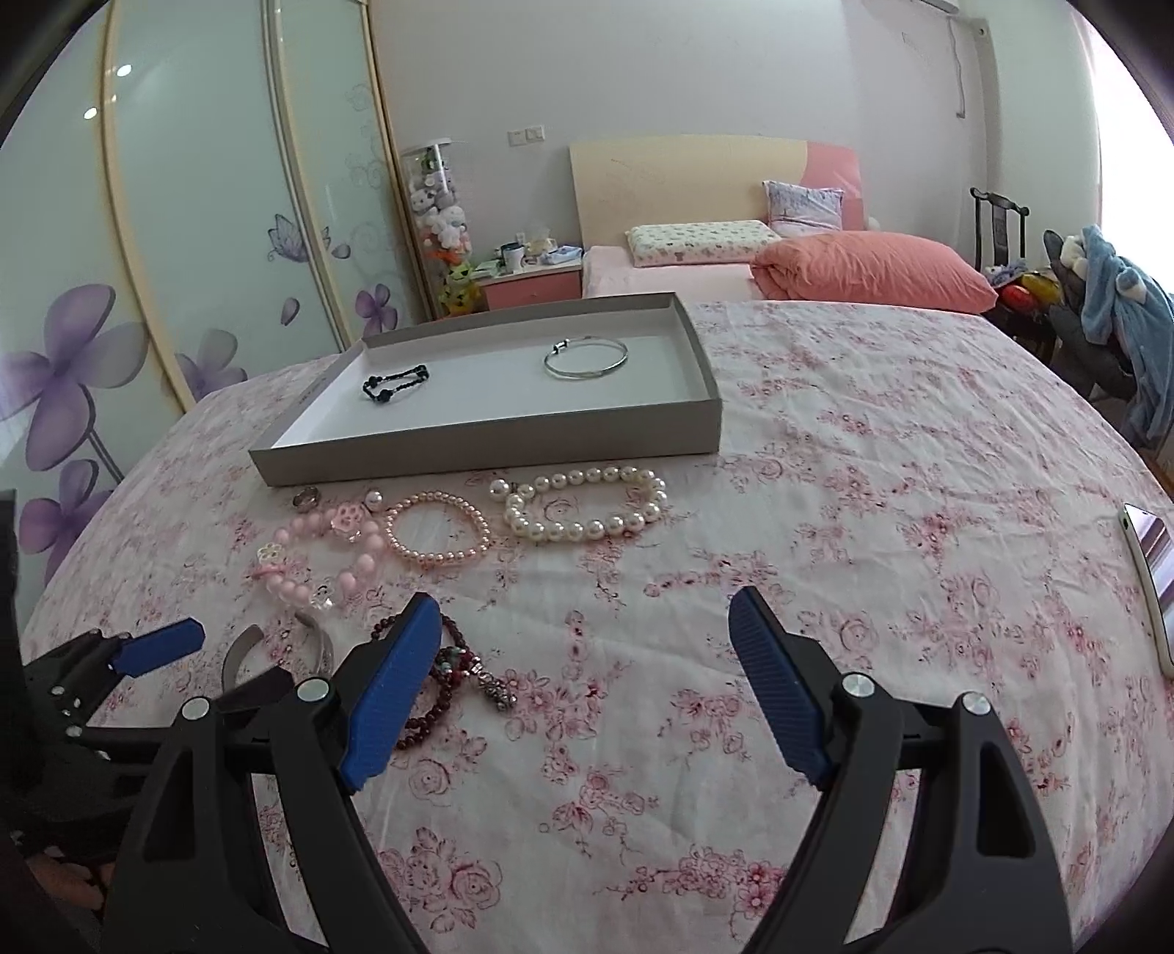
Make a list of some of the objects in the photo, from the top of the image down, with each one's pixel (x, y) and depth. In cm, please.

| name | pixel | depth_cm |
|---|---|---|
| coral pillow | [898, 269] | 91.5 |
| gray white box | [489, 400] | 33.4 |
| pink pearl bracelet | [353, 522] | 23.1 |
| pink pearl bracelet | [425, 560] | 20.9 |
| silver bangle | [321, 643] | 17.8 |
| dark red beaded bracelet | [451, 666] | 16.0 |

